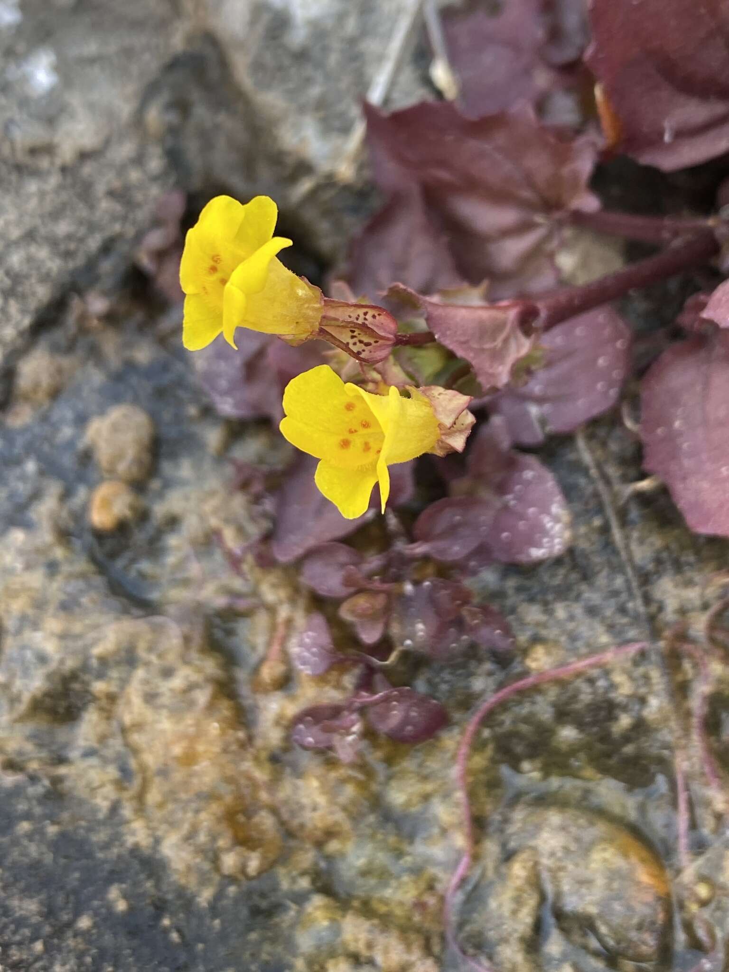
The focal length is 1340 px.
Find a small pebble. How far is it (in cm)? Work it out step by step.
Position in the image: (123, 442)
Endpoints: (114, 406), (133, 482)
Size in the image = sqrt((133 - 114)**2 + (482 - 406)**2) = 78 px
Real size ~ 1.0 cm
Depth = focal length * real size / size in the image = 1340 * 1.0 / 78 = 17.2 cm
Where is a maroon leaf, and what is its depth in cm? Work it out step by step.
Position in the image: (488, 186)
Endpoints: (366, 106), (558, 232)
Size in the image = sqrt((558 - 366)**2 + (232 - 106)**2) = 230 px
Real size ~ 3.0 cm
Depth = focal length * real size / size in the image = 1340 * 3.0 / 230 = 17.5 cm
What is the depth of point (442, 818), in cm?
15.6
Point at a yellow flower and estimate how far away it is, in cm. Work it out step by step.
Position in the image: (355, 434)
Endpoints: (285, 401), (413, 458)
Size in the image = sqrt((413 - 285)**2 + (458 - 401)**2) = 140 px
Real size ~ 1.4 cm
Depth = focal length * real size / size in the image = 1340 * 1.4 / 140 = 13.4 cm
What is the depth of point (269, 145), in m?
0.189
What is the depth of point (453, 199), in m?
0.177
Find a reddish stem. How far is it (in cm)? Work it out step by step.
Position in the image: (608, 285)
Endpoints: (397, 343), (718, 247)
Size in the image = sqrt((718 - 397)**2 + (343 - 247)**2) = 335 px
Real size ~ 4.1 cm
Depth = focal length * real size / size in the image = 1340 * 4.1 / 335 = 16.4 cm
